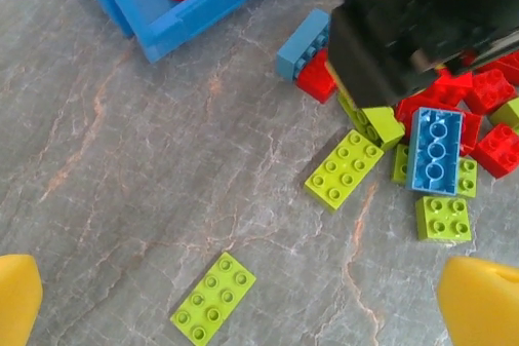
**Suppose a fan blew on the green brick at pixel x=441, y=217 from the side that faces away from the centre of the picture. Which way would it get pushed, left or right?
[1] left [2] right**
1

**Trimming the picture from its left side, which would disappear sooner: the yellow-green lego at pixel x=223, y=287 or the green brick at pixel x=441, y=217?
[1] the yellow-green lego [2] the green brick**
1

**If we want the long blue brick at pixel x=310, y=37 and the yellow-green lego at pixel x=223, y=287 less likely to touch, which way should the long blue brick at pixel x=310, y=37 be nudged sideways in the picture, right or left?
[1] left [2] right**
2

